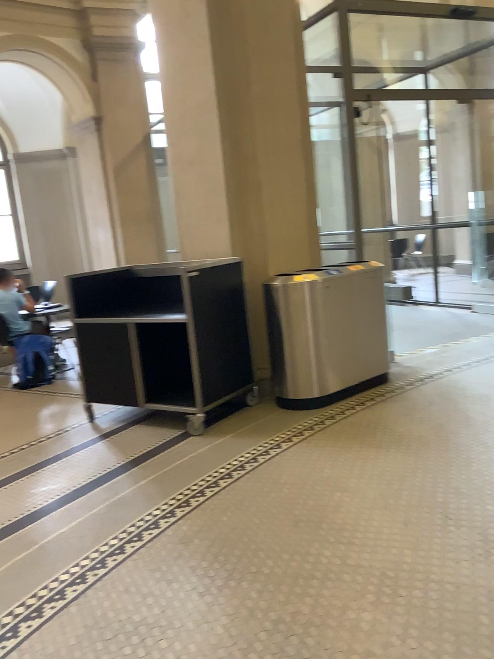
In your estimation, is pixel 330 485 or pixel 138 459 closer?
pixel 330 485

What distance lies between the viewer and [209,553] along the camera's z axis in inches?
106

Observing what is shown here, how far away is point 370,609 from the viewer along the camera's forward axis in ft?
7.21

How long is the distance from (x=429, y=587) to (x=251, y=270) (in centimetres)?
310

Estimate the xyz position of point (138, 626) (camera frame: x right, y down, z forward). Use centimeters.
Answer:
(-40, 109, 223)

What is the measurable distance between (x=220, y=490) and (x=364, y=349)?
6.45ft

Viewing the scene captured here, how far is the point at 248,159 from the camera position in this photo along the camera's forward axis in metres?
4.83

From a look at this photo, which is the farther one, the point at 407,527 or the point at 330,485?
the point at 330,485

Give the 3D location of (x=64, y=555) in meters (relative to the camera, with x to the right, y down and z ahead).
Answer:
(-0.84, 1.04, 2.78)

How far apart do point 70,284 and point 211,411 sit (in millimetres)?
1532

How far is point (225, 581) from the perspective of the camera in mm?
2458

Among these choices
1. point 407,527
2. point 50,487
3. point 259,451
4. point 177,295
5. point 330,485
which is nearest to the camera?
point 407,527

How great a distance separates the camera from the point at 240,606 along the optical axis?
228cm

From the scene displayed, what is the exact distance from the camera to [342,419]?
14.0ft

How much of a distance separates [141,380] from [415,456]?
7.72 feet

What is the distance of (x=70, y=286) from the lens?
4807mm

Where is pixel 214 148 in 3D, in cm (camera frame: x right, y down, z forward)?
(-26, -144, 477)

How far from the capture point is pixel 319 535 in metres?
2.73

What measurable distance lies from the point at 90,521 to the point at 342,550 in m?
1.31

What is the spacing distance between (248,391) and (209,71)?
2551 millimetres

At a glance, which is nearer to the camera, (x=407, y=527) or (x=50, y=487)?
(x=407, y=527)

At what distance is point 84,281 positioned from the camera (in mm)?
4776

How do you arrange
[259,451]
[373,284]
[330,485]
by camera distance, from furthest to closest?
[373,284], [259,451], [330,485]
